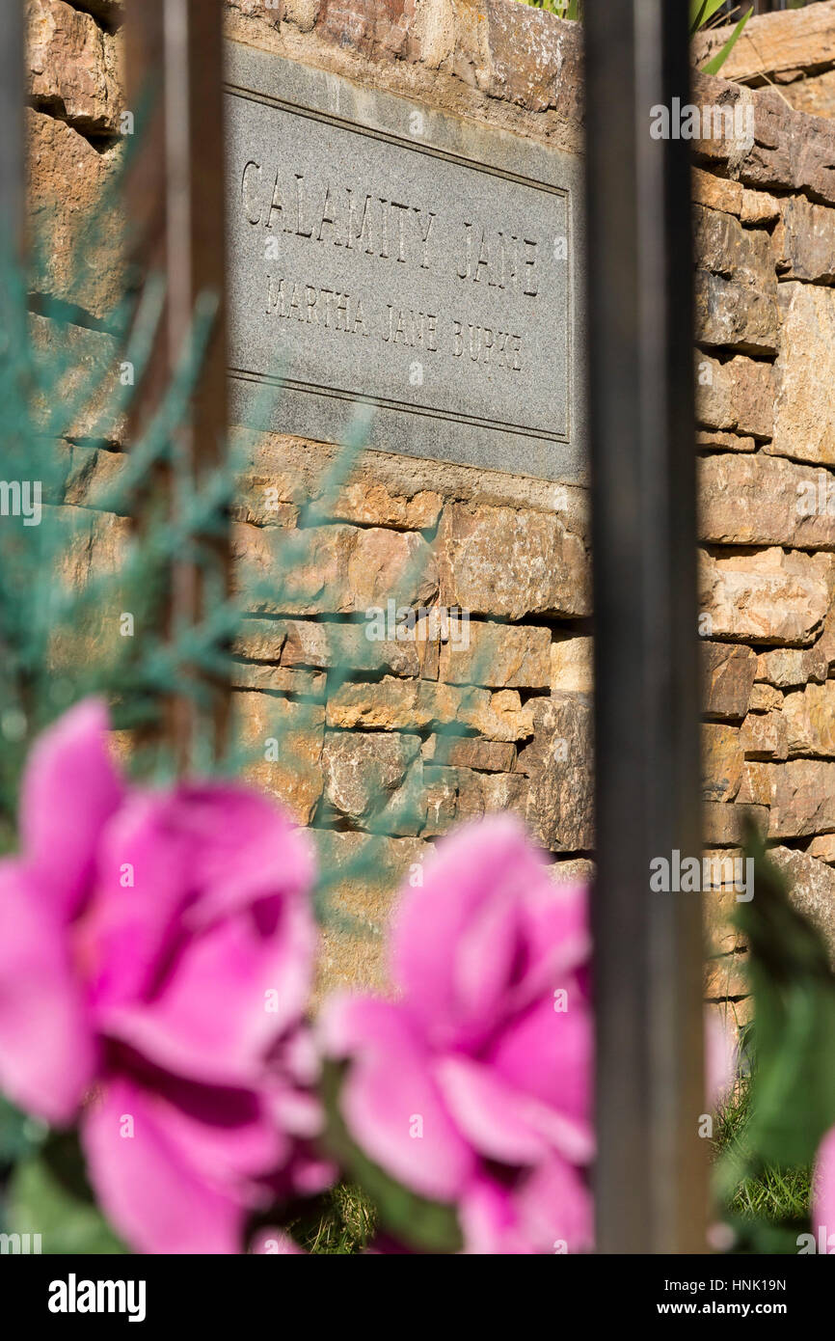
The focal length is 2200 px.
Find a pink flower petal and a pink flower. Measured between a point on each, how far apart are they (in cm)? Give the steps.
Pink flower petal: at (453, 920), depth ~ 48.8 cm
Pink flower: at (480, 1046), depth ~ 49.2 cm
Difference across the image ~ 2.9 cm
Depth difference = 49.2 - 48.8 = 0.4 cm
Total distance = sqrt(difference across the image**2 + depth difference**2) = sqrt(2.9**2 + 0.4**2) = 2.9 cm
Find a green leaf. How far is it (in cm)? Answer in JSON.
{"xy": [385, 1189], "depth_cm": 48.3}
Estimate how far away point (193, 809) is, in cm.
48.5
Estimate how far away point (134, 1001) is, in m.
0.482
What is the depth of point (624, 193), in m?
0.476
